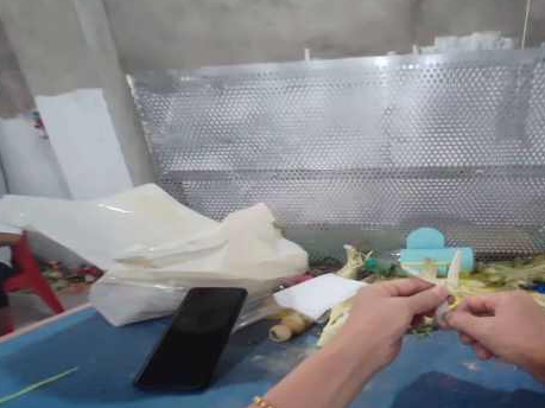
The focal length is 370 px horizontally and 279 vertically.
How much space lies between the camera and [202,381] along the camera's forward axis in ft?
1.241

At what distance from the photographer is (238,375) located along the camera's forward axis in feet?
1.256

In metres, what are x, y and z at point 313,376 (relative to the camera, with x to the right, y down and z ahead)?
(0.025, 0.159, 0.238)

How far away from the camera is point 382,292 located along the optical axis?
30.9 cm

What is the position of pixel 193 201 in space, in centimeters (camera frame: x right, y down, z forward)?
(-16.1, -0.1, 92.4)

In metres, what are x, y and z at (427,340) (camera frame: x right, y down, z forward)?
(0.186, 0.220, 0.397)

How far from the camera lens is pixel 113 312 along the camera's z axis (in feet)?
1.935

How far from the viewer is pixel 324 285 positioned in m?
0.546

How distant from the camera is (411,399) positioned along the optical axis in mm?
287

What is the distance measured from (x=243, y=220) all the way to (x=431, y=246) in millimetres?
430

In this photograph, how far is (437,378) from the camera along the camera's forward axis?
1.026ft

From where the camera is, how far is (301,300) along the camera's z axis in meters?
0.514

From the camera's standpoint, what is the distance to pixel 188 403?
0.348m
